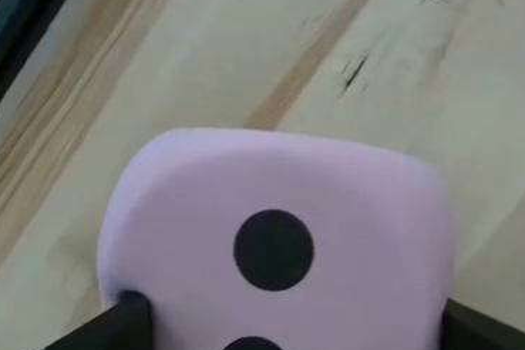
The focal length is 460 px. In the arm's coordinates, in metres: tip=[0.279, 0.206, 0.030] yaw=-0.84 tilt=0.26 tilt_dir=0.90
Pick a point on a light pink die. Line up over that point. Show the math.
Light pink die: at (272, 325)
Spot straight below the gripper: (289, 323)
Offset right in the picture ~ -0.004 m
Offset up in the picture ~ 0.005 m
Picture right, in the arm's axes = (cos(yaw), sin(yaw)) = (cos(-0.84), sin(-0.84)) = (0.667, -0.745)
Picture up, in the arm's axes = (-sin(yaw), cos(yaw)) = (0.745, 0.667)
Move = offset right * picture right + offset up * picture up = -0.004 * (0.667, -0.745) + 0.005 * (0.745, 0.667) = (0.001, 0.006) m
Goal = tip + move = (0.279, 0.206) + (0.001, 0.006) = (0.280, 0.212) m
Length of the move = sqrt(0.001**2 + 0.006**2) = 0.006 m
Lined up before the move (within 0.02 m)? 0.006 < 0.02, so yes
